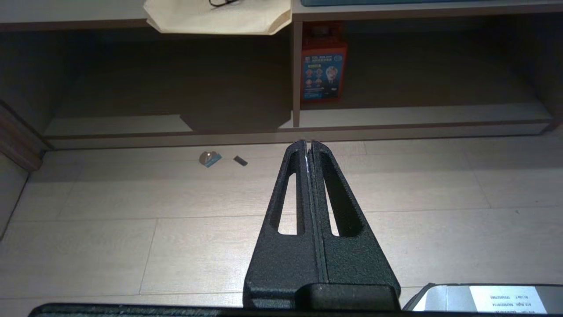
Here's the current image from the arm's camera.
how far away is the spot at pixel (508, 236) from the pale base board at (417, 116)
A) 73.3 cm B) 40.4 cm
B
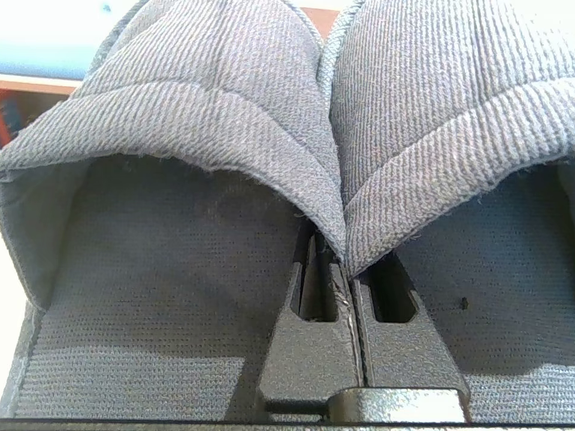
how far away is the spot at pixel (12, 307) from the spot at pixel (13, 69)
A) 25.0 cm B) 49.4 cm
B
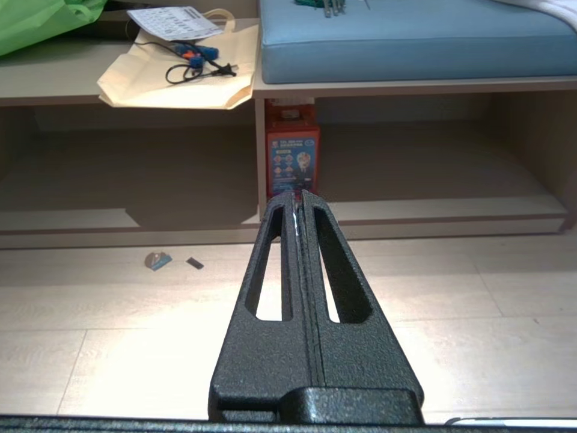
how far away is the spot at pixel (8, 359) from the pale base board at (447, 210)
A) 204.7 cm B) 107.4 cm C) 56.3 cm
B
